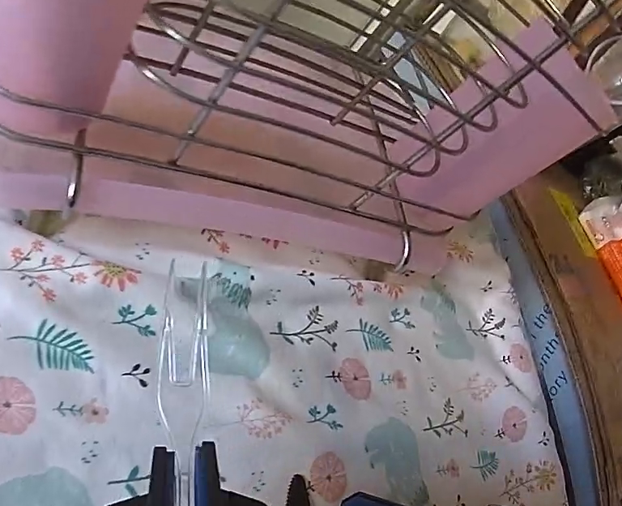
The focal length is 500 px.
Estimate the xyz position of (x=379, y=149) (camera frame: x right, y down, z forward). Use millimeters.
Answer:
(42, -61, 291)

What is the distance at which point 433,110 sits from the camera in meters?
0.253

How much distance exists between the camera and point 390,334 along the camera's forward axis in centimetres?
27.9

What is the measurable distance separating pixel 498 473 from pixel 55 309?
266mm

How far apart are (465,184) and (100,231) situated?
0.590ft

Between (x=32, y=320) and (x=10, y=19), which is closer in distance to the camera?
(x=10, y=19)

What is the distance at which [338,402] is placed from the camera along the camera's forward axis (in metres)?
0.233

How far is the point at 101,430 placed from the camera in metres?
0.160

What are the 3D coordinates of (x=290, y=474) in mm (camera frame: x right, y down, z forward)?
(-6, 92, 196)

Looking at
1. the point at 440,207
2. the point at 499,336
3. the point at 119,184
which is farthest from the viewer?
the point at 499,336

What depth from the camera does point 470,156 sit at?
238 millimetres

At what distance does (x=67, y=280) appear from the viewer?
17.9cm

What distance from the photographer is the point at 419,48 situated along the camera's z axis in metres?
0.515

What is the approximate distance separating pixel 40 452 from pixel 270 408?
9.8 cm

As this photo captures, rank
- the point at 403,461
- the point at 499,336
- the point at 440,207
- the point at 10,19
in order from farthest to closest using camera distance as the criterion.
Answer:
the point at 499,336, the point at 440,207, the point at 403,461, the point at 10,19

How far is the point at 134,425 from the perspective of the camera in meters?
0.168

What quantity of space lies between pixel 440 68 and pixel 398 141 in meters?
0.269

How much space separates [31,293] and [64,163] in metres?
0.052

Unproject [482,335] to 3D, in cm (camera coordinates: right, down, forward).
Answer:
(12.5, 5.4, 34.2)

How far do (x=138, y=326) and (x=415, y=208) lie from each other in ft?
0.527

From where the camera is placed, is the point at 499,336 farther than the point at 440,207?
Yes

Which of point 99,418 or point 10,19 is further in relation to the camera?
point 99,418

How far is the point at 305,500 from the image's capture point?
0.182 m
